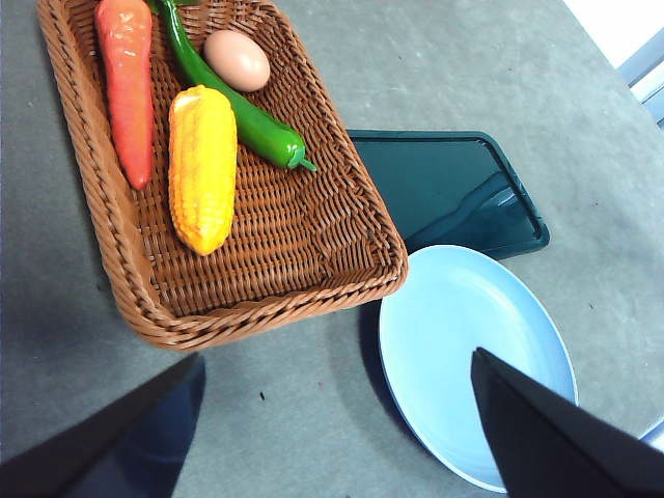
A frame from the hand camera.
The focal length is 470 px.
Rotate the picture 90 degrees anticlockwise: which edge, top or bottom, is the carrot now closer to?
Bottom.
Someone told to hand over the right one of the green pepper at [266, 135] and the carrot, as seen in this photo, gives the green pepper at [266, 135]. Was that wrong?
No.
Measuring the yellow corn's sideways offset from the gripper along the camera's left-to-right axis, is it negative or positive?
Negative.
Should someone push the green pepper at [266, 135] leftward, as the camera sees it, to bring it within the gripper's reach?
No.
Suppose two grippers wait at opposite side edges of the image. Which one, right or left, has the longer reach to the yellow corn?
Right.
